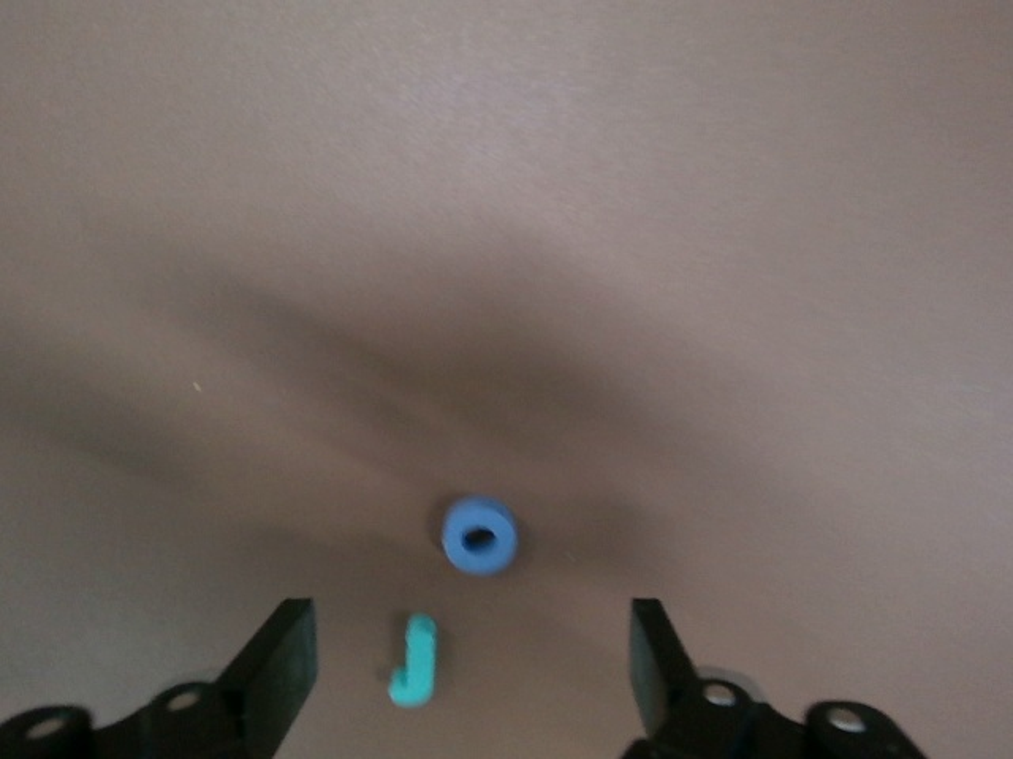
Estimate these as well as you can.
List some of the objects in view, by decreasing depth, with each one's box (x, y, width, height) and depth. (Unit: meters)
1. turquoise plastic hook: [388, 614, 49, 94], 0.224 m
2. blue ring: [442, 495, 76, 81], 0.208 m

